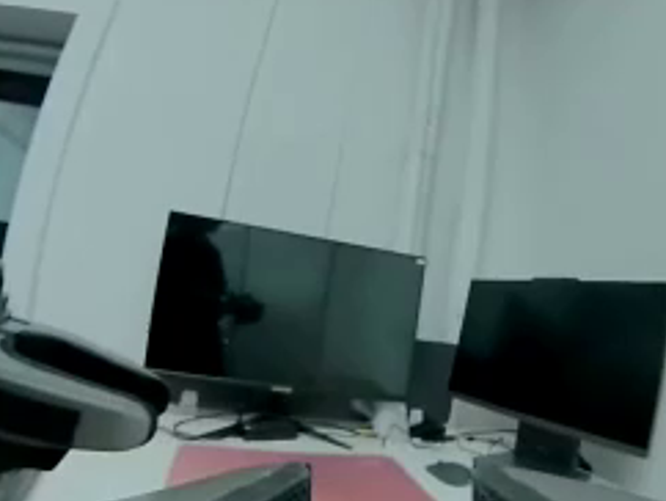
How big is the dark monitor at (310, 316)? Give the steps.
Real size ~ 61.0 cm
Opposite edges: (154, 290), (412, 333)
Apparent size = sqrt((412 - 154)**2 + (333 - 290)**2) = 262 px
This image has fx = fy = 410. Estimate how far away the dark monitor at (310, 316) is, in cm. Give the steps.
Distance = focal length * real size / apparent size = 410 * 61.0 / 262 = 95.5 cm
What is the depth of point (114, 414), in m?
0.164
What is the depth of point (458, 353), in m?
1.095
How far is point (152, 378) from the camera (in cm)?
22.1
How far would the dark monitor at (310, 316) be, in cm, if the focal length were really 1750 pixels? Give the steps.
Distance = focal length * real size / apparent size = 1750 * 61.0 / 262 = 407.4 cm
